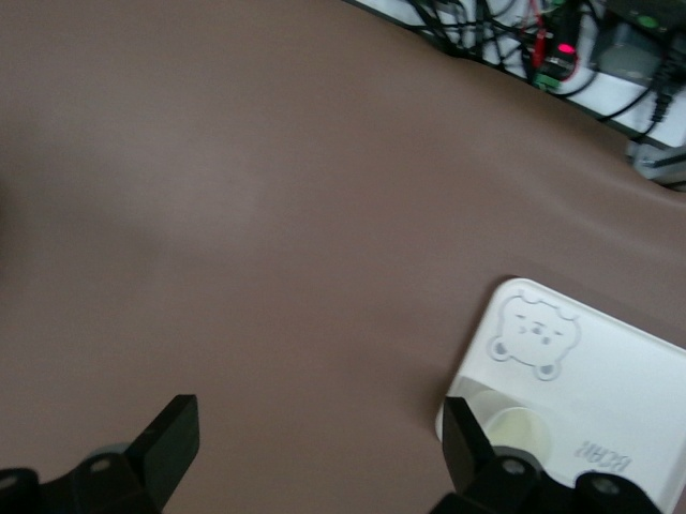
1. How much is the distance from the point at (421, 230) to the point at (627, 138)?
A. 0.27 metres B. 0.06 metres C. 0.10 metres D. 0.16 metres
A
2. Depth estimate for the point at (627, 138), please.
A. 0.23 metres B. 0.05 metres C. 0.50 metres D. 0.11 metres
C
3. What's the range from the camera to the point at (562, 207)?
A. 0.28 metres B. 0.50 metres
B
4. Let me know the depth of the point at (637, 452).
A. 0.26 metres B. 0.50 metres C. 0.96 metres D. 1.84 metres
B
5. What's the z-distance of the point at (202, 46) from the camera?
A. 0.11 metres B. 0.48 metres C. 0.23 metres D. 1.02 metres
B
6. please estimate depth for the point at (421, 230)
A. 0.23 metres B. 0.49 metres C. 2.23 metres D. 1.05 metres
B
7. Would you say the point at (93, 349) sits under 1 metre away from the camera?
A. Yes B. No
A
